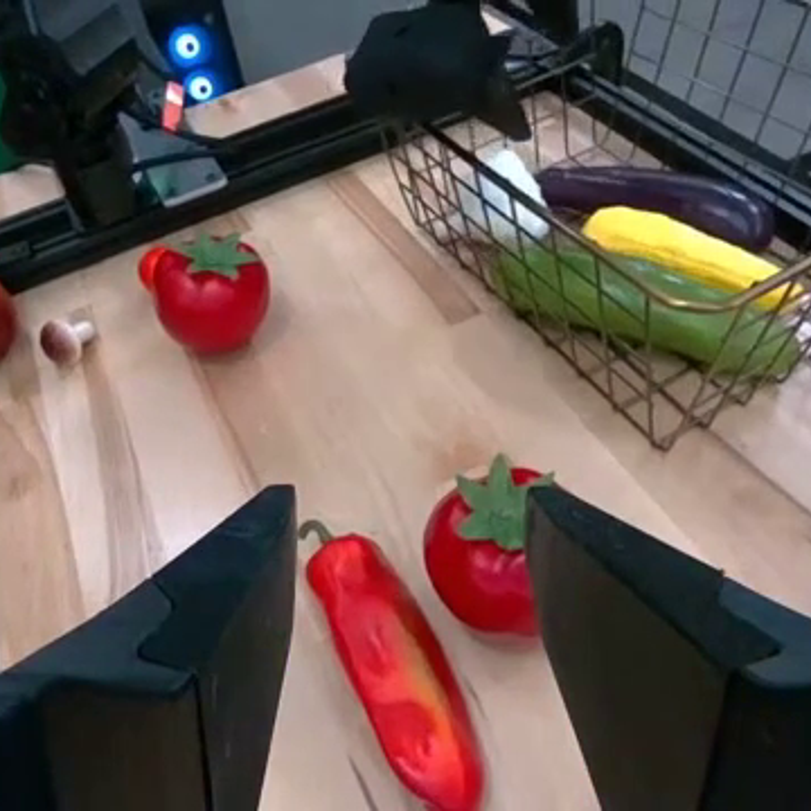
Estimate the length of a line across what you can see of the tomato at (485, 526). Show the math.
Physical span ≈ 6.3 cm
Endpoints: (476, 629), (491, 465)
Apparent span = √((491 − 476)² + (629 − 465)²) = 165 px
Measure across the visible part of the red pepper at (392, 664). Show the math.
Physical span ≈ 3.9 cm
Endpoints: (351, 684), (439, 642)
Apparent span = √((439 − 351)² + (684 − 642)²) = 98 px
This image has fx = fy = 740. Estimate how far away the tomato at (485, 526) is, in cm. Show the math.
Depth = focal length × physical span ÷ apparent span = 740 × 6.3 ÷ 165 = 28.3 cm
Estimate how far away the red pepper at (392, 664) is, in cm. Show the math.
Depth = focal length × physical span ÷ apparent span = 740 × 3.9 ÷ 98 = 29.4 cm
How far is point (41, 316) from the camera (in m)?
0.508
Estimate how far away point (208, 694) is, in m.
0.062
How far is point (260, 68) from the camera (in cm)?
237.2
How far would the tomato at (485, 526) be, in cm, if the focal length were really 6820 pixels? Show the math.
Depth = focal length × physical span ÷ apparent span = 6820 × 6.3 ÷ 165 = 260.4 cm
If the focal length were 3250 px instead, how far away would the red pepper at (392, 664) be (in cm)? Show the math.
Depth = focal length × physical span ÷ apparent span = 3250 × 3.9 ÷ 98 = 129.3 cm
